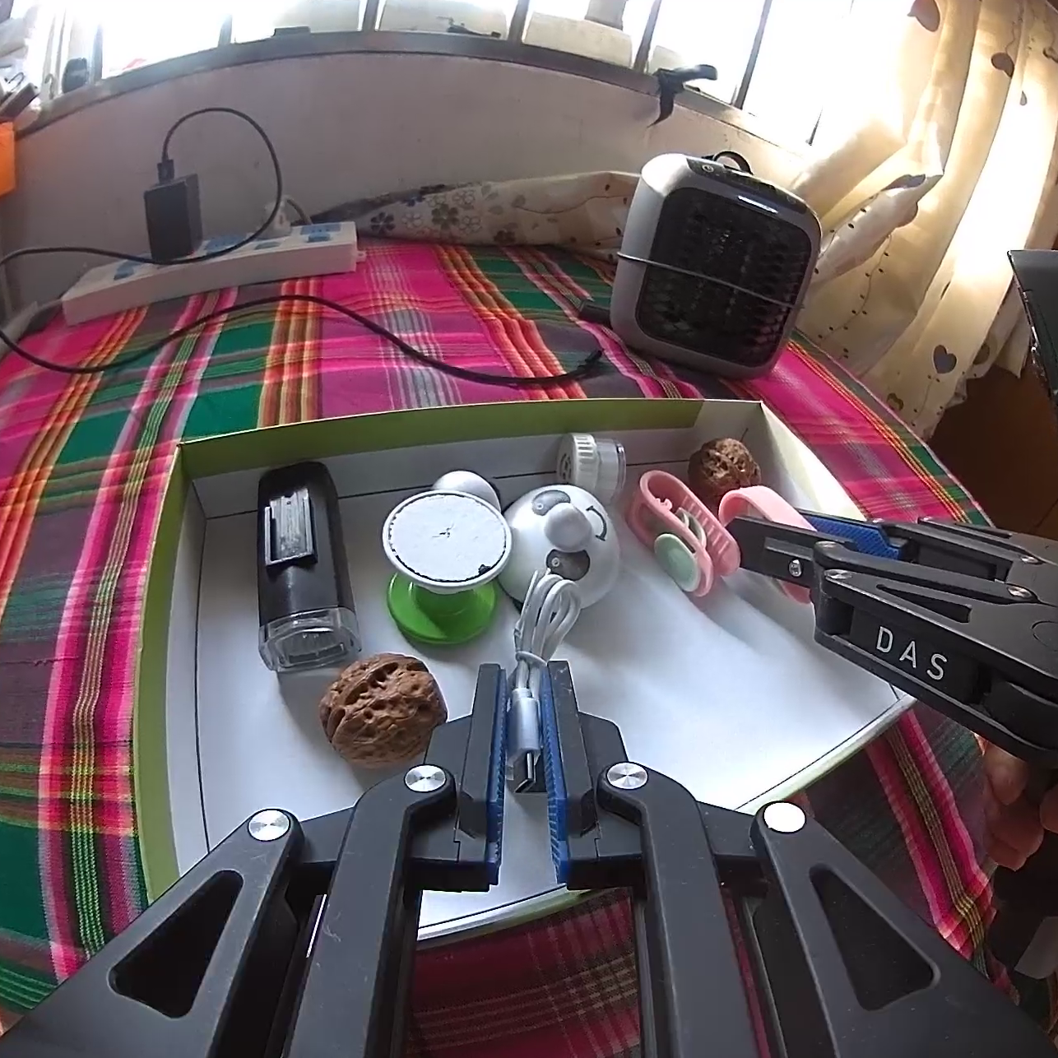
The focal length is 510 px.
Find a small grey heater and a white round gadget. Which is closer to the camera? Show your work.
Small grey heater: at (719, 250), depth ≈ 23.5 cm
White round gadget: at (591, 461), depth ≈ 17.1 cm
Depths: 17.1 < 23.5
Answer: white round gadget
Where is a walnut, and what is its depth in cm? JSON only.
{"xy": [381, 710], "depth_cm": 10.6}
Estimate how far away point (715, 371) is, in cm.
29.2
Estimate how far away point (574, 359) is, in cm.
27.6
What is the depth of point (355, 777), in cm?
11.4
